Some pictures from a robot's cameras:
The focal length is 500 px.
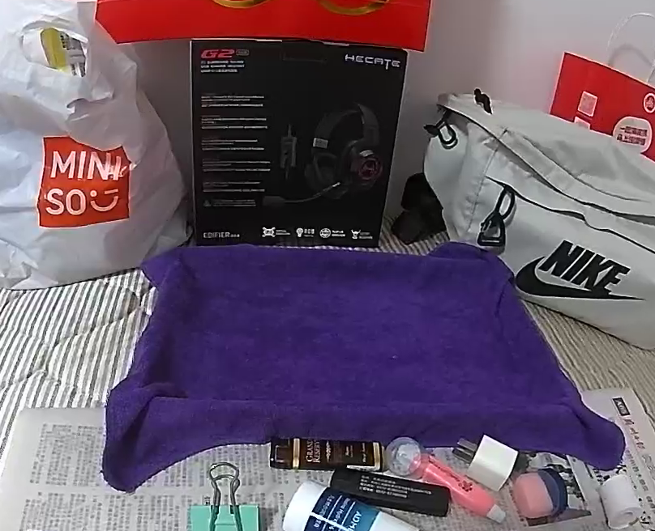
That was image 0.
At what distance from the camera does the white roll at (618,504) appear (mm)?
290
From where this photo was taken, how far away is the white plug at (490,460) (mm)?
306
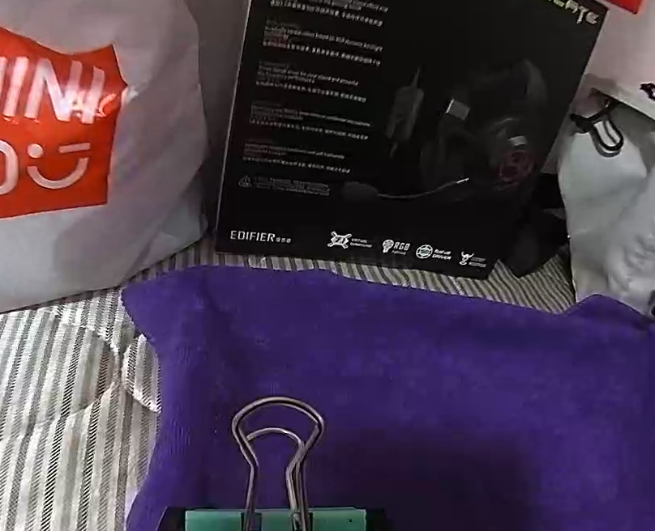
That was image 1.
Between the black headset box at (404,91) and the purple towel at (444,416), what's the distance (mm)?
182
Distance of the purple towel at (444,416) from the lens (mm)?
246
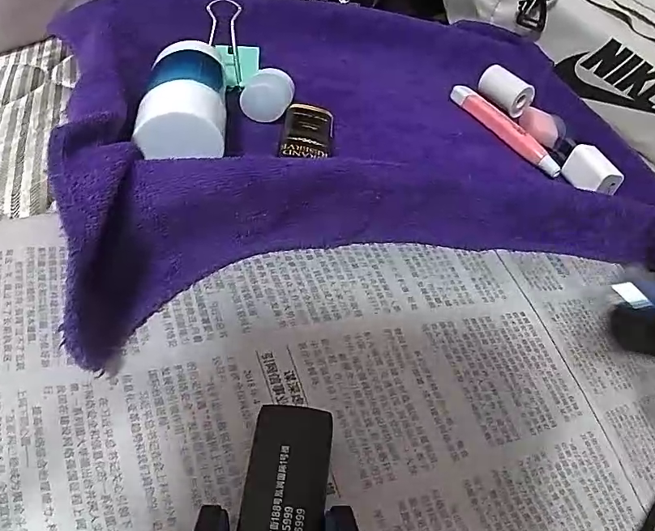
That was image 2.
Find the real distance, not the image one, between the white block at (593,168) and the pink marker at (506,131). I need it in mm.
58
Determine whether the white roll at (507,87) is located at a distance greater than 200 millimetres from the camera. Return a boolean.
True
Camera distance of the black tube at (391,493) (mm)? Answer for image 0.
290
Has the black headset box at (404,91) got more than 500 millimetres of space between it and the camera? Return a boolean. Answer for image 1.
False
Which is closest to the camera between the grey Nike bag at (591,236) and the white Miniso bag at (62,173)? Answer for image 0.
white Miniso bag
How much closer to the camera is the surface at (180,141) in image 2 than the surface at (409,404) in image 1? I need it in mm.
72
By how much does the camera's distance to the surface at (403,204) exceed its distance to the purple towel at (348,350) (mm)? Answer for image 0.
250
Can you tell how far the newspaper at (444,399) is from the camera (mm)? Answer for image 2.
157
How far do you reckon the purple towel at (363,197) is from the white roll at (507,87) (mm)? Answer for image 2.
216
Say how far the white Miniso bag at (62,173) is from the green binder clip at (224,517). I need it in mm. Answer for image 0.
328
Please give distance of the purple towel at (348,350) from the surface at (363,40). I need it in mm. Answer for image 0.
296
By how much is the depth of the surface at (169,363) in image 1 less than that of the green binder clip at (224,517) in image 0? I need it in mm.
68
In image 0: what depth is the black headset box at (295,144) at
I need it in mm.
506
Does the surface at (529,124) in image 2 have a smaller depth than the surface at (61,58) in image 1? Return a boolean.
False
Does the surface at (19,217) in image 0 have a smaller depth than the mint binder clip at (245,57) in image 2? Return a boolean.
False
